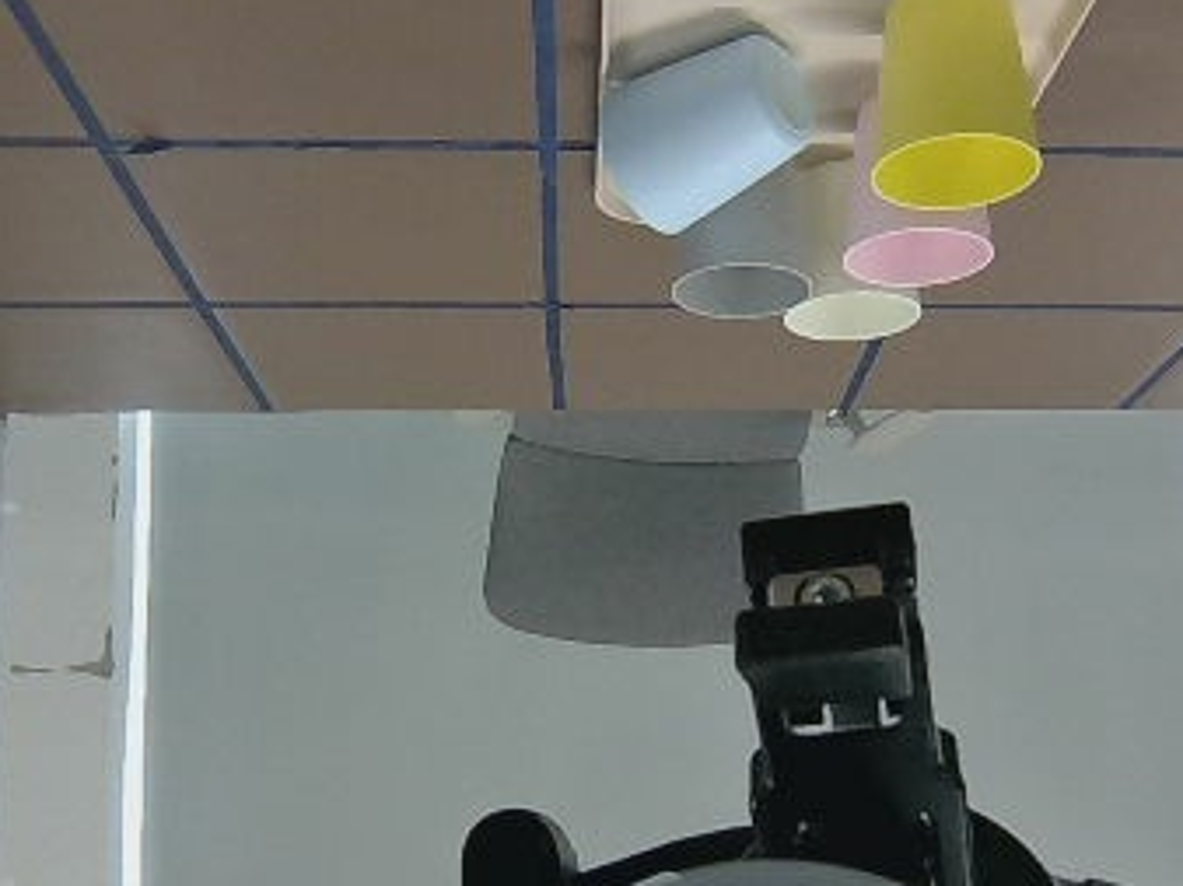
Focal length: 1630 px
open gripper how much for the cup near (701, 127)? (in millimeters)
69 mm.

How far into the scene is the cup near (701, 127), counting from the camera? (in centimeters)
77.2 cm.

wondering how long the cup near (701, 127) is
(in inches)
4.1 in.

